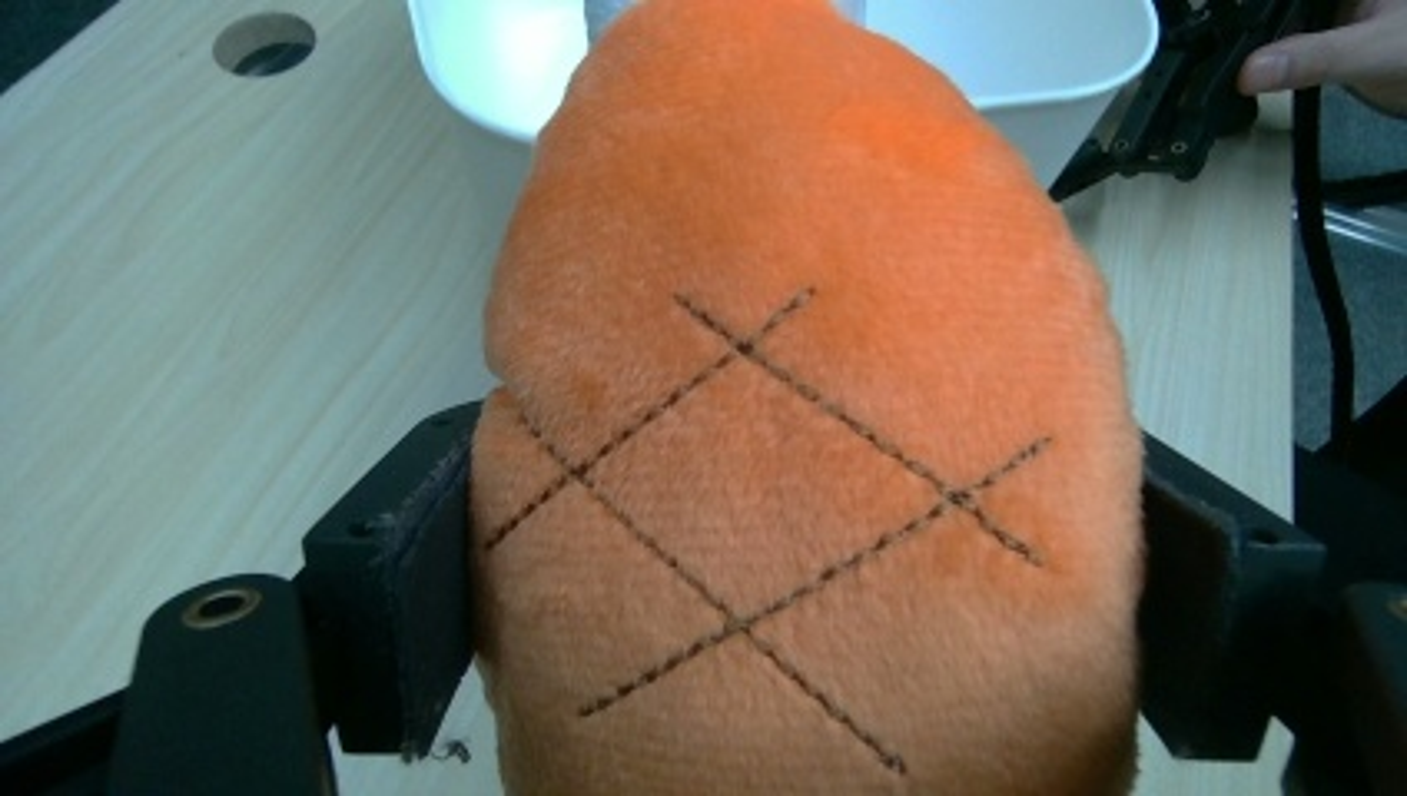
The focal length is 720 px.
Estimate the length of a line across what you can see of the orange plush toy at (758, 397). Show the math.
Real size: about 6.2 cm
Edges: (492, 397), (1123, 397)
Size in the image = 1123 - 492 = 631 px
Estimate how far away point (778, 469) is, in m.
0.06
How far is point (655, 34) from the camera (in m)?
0.07
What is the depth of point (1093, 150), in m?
0.31
